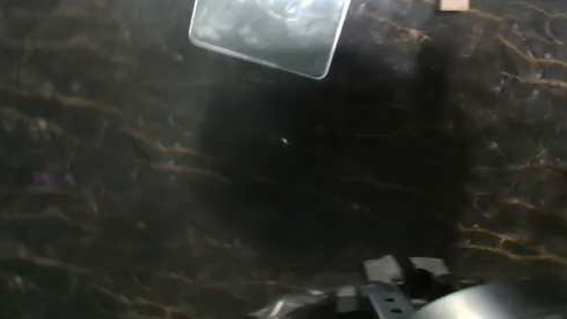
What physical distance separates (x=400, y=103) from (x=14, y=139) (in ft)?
1.001

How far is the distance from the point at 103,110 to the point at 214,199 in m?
0.110

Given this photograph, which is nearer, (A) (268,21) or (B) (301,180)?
(A) (268,21)

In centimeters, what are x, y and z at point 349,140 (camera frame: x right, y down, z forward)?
(5.3, -1.5, 41.2)

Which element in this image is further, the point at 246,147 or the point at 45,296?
the point at 45,296

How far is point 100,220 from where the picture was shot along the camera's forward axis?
0.442 metres

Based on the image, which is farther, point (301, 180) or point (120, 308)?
point (120, 308)

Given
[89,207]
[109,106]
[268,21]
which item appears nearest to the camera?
[268,21]

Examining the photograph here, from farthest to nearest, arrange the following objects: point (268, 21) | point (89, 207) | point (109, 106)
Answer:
point (89, 207) > point (109, 106) > point (268, 21)

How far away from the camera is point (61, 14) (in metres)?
0.392

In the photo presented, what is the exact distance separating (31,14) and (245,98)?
166 mm

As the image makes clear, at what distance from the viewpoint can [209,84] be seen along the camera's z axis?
402mm

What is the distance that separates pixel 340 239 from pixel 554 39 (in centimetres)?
23.0

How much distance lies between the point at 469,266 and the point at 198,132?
0.256 metres

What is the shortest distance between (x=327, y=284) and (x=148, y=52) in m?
0.241

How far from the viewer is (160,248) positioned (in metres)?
0.447

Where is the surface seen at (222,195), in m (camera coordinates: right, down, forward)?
(-0.050, 0.030, 0.430)

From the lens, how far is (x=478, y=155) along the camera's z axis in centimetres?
41.2

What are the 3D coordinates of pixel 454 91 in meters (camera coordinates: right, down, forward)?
(0.133, -0.053, 0.396)

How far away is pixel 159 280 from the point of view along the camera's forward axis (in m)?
0.456

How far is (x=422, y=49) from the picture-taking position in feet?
1.272

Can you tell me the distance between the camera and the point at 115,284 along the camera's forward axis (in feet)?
1.506

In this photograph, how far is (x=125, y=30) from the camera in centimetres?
39.3
